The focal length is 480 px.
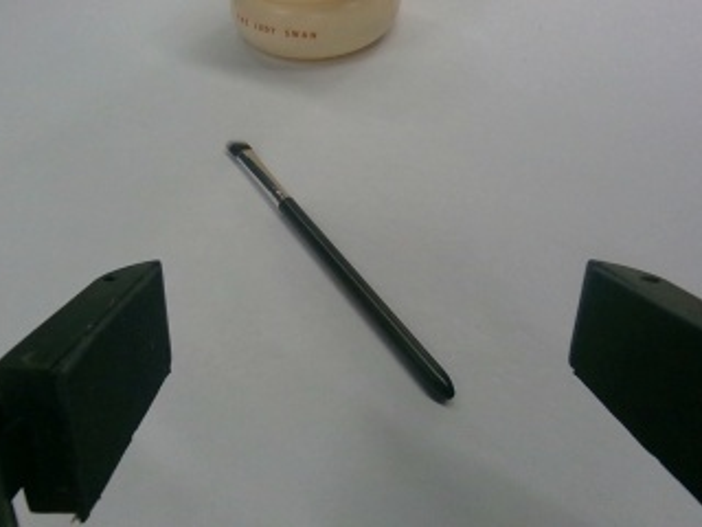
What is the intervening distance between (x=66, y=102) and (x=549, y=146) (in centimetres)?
25.7

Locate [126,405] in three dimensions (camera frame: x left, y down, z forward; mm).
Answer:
(37, 23, 76)

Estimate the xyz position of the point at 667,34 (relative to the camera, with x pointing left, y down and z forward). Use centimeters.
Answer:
(-18.5, -13.4, 28.8)

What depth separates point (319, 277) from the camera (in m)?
0.18

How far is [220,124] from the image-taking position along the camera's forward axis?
9.57 inches

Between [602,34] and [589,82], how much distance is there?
0.180 feet

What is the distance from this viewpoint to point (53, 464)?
62 millimetres

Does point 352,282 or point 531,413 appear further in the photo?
point 352,282

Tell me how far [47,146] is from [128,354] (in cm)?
21.3

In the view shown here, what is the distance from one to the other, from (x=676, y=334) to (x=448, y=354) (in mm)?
93

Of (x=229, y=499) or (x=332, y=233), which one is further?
(x=332, y=233)

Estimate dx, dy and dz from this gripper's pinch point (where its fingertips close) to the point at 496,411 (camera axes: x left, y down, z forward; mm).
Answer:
(-44, 41, 41)

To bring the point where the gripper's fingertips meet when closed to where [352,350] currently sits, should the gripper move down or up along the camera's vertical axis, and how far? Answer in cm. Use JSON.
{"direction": "down", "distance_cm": 2.4}

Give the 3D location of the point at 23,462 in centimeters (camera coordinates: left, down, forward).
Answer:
(4.4, 2.7, 6.2)

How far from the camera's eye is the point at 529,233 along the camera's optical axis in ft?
0.65

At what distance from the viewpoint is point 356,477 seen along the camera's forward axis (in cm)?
14.2

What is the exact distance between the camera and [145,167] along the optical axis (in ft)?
0.73

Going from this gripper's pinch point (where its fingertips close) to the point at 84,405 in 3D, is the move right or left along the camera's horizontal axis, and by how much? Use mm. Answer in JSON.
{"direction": "left", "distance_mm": 39}

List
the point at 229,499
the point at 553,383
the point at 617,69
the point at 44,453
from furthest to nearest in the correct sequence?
1. the point at 617,69
2. the point at 553,383
3. the point at 229,499
4. the point at 44,453

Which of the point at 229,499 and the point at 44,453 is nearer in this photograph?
the point at 44,453

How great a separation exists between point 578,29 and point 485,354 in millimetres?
232

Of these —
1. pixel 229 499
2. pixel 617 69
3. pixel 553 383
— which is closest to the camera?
pixel 229 499

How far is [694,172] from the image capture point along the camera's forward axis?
8.58 inches

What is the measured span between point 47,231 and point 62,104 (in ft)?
0.32

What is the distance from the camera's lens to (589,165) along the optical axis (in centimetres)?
22.1

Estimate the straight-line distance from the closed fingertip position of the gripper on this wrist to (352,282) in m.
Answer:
0.07

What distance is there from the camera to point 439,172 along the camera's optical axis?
0.720 feet
